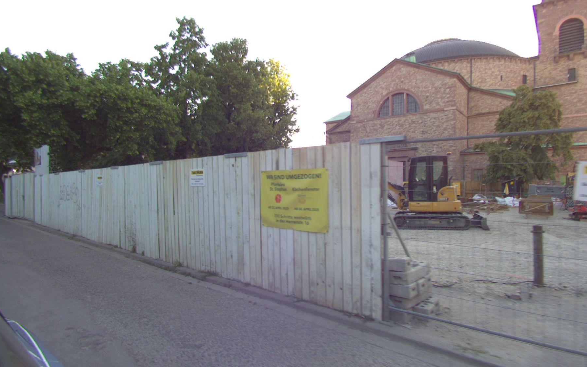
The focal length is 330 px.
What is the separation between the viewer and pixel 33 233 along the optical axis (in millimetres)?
12133

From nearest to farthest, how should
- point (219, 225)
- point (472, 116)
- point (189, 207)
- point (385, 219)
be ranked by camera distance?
point (385, 219)
point (219, 225)
point (189, 207)
point (472, 116)

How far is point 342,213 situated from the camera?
3881mm

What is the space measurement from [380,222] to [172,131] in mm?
21032

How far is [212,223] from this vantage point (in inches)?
220

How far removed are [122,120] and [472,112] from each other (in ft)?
152

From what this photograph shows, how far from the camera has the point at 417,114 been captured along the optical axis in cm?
4599

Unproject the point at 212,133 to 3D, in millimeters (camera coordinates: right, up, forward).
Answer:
(-6692, 3961, 26966)

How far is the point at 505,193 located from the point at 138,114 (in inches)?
1179

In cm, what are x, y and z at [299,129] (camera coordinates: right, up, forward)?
(56, 481, 3024)

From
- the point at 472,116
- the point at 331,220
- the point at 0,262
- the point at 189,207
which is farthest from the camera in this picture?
the point at 472,116

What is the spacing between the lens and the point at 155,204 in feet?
22.4

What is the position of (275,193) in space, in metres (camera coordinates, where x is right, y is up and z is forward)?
(-0.24, -0.14, 4.57)

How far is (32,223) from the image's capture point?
14.2 m

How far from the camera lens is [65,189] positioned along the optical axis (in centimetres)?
1107

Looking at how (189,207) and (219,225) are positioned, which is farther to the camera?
(189,207)

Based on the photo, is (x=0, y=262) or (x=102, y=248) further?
(x=102, y=248)

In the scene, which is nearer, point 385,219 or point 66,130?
point 385,219

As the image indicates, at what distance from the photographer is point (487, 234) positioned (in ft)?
32.2

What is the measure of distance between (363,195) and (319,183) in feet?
2.09

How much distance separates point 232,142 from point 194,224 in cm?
2342

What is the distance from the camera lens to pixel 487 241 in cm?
859

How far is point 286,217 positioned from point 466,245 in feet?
18.8
